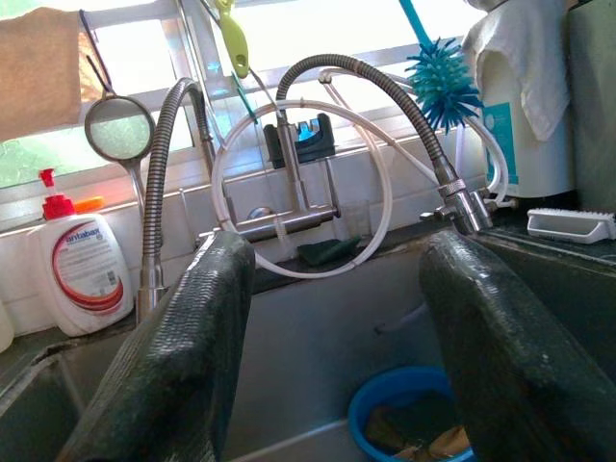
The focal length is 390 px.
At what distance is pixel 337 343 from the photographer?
493 mm

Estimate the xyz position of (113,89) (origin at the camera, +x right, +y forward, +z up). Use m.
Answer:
(-0.254, 0.478, 0.179)

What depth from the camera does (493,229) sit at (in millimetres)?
469

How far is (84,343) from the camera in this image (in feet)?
1.369

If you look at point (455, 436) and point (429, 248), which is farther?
point (455, 436)

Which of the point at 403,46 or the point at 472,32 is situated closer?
the point at 472,32

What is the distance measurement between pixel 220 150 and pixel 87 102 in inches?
6.97

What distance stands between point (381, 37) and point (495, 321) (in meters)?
0.620

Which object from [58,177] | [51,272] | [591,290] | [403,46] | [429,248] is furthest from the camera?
[403,46]

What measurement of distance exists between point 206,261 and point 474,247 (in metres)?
0.061

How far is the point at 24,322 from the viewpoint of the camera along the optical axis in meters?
0.464

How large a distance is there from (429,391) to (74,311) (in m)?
0.441

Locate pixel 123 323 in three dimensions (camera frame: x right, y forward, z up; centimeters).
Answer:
(-21.8, 43.4, -10.9)

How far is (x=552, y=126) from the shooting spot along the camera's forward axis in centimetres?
41.8

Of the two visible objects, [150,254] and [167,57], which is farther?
[167,57]

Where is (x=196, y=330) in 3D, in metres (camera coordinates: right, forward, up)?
(-0.019, 0.061, -0.016)

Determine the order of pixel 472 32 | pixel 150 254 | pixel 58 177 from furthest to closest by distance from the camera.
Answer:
pixel 58 177 → pixel 472 32 → pixel 150 254

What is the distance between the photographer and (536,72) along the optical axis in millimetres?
412

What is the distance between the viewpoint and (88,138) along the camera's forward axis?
1.500 feet

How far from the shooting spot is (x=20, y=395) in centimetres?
34.2

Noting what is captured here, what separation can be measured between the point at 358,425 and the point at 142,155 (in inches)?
16.80

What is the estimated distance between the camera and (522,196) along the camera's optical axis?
468mm

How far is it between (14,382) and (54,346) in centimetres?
6.3
